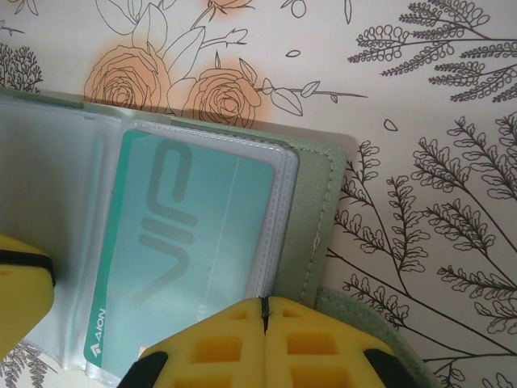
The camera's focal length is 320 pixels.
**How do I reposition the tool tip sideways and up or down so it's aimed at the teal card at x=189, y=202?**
0.9 inches left, 1.0 inches up

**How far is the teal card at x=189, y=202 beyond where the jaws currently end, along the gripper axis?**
0.8 inches

